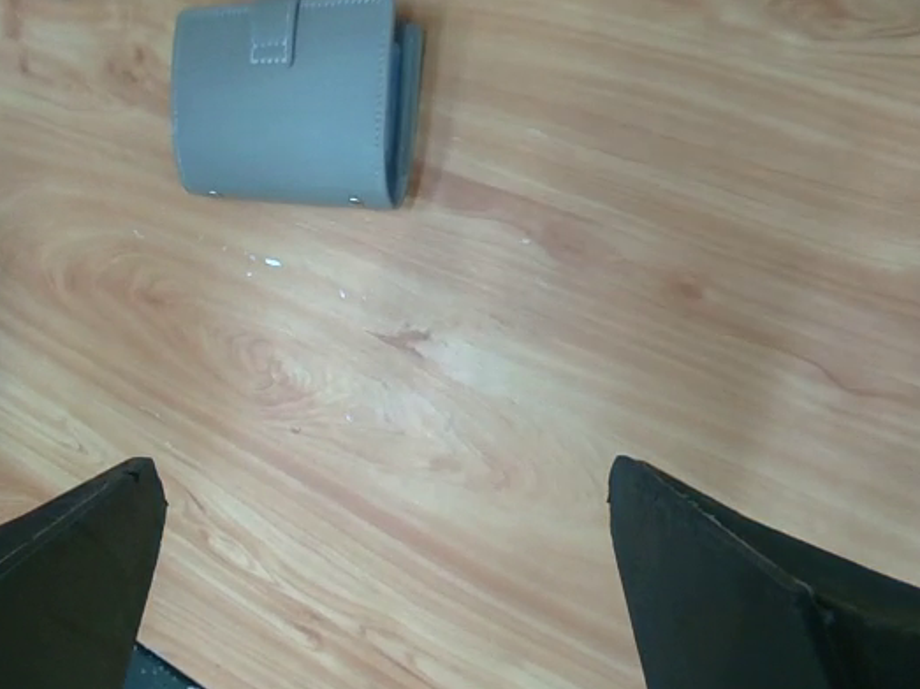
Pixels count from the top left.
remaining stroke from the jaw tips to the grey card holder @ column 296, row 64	8.1 inches
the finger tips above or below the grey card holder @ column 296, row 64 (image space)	below
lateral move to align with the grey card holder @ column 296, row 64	left by 1.2 inches
